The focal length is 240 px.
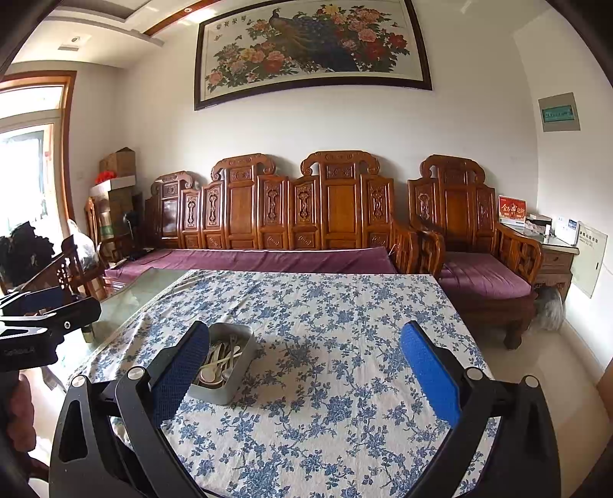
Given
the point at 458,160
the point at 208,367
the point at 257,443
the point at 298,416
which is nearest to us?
the point at 257,443

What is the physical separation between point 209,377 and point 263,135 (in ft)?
5.20

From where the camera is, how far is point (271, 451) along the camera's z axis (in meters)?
0.29

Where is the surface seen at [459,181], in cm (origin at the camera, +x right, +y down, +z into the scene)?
(105.0, -53.0, 129.9)

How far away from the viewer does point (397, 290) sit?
2.530 ft

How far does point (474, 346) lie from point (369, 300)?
36.1 cm

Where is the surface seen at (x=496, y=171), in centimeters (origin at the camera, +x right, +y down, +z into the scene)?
(141.9, -65.0, 122.8)

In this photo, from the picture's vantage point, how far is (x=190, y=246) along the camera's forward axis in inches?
68.97

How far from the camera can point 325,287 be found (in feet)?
2.73

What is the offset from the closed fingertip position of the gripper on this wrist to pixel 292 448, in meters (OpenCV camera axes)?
(-0.023, 0.276, 0.168)

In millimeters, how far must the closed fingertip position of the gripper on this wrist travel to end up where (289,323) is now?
533

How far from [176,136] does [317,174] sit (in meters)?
1.29

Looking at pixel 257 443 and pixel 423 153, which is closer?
pixel 257 443

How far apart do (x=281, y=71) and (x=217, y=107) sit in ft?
1.89

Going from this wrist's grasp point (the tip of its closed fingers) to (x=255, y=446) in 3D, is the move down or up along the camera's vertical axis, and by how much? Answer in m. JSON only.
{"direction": "down", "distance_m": 0.279}

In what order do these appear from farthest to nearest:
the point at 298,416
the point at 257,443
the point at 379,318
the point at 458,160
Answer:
1. the point at 458,160
2. the point at 379,318
3. the point at 298,416
4. the point at 257,443

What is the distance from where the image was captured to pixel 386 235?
146.1cm

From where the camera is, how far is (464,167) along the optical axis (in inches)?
49.92

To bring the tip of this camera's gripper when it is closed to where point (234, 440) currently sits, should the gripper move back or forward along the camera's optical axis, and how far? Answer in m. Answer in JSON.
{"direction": "forward", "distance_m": 0.176}

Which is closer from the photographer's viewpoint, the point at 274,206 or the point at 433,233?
the point at 433,233

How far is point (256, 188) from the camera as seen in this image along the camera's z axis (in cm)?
159.0

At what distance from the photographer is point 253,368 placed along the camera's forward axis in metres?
0.48

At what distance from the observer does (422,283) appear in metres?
0.80

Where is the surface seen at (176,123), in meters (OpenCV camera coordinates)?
(-1.116, -1.174, 1.574)

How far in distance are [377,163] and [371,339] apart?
1207mm

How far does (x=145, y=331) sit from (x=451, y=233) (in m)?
1.71
